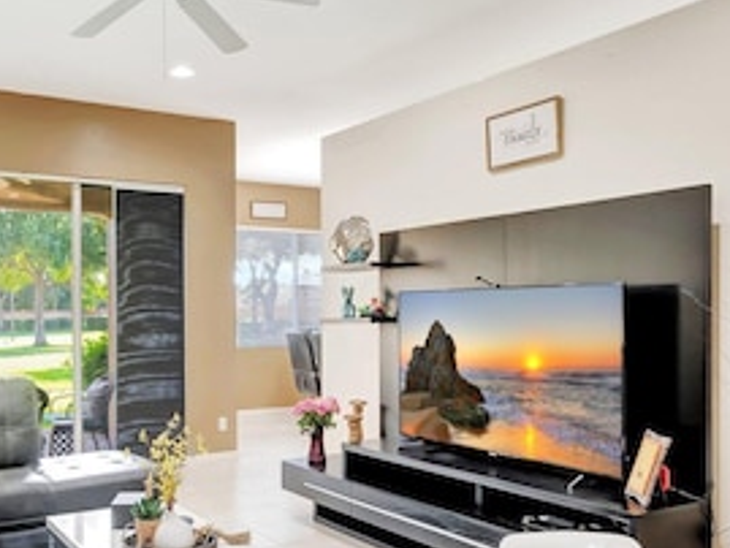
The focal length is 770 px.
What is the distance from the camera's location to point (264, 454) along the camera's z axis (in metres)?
6.76

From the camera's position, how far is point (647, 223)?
3722mm

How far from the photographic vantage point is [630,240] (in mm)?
3776

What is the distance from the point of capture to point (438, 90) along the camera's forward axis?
5.71 m

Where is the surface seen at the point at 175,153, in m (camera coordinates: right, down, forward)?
(-1.60, -0.99, 6.27)

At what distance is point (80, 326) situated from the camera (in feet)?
19.1

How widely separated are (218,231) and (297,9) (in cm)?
278

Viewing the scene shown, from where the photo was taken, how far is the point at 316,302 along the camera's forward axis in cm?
1011

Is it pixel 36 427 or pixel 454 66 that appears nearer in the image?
pixel 36 427

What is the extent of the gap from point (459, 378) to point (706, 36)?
1972 millimetres

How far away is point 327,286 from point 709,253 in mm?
2863

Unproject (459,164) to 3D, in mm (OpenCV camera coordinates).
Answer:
(542, -655, 4823)

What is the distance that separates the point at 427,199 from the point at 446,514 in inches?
82.8

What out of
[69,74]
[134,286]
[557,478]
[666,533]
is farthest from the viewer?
[134,286]

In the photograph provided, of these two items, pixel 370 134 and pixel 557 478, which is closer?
pixel 557 478

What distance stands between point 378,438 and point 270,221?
485 cm

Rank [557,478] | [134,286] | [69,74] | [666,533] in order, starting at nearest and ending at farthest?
[666,533] → [557,478] → [69,74] → [134,286]

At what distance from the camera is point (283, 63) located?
496cm

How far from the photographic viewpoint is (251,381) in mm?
9418

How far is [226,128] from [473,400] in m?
3.52

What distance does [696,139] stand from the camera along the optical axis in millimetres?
3650

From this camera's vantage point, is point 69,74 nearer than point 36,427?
No

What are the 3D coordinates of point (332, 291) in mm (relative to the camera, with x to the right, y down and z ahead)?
(-272, 142, 5753)
